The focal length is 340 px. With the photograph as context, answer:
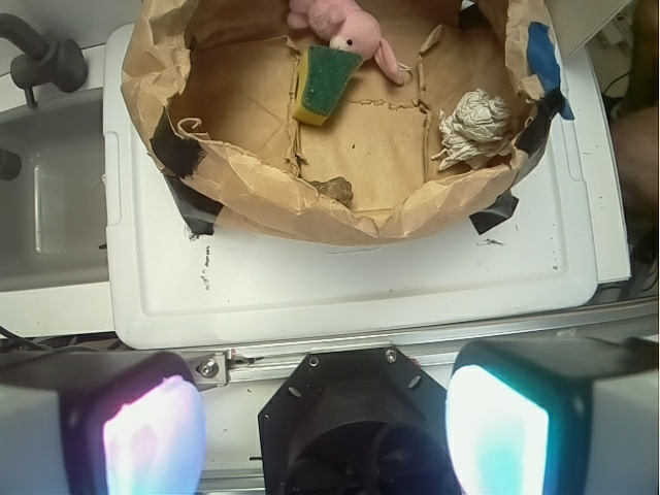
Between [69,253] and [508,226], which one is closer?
[508,226]

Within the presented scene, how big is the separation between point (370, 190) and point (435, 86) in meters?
0.10

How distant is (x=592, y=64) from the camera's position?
0.30 m

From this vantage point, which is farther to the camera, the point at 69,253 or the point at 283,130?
the point at 69,253

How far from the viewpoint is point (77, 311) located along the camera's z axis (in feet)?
1.01

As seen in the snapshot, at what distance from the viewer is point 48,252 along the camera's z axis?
0.35 meters

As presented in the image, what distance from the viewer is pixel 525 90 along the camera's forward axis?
0.17 m

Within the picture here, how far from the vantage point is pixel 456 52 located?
280 mm

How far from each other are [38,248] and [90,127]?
143 millimetres

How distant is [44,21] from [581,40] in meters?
0.47

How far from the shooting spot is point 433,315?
27.1 cm

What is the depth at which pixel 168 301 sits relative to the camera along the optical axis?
27.9cm

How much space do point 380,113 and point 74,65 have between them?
28.3 cm

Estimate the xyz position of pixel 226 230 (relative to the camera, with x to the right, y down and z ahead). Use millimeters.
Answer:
(-72, -18, 281)

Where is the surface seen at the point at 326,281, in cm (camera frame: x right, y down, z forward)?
(1.0, 2.3, 27.5)

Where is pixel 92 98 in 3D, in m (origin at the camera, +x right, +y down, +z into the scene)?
(-0.211, -0.147, 0.307)

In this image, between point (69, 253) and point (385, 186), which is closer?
point (385, 186)

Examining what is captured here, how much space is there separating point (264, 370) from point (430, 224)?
0.18 m

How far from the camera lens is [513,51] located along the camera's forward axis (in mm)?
185

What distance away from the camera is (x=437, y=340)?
270 millimetres

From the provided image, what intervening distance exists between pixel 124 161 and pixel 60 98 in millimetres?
106
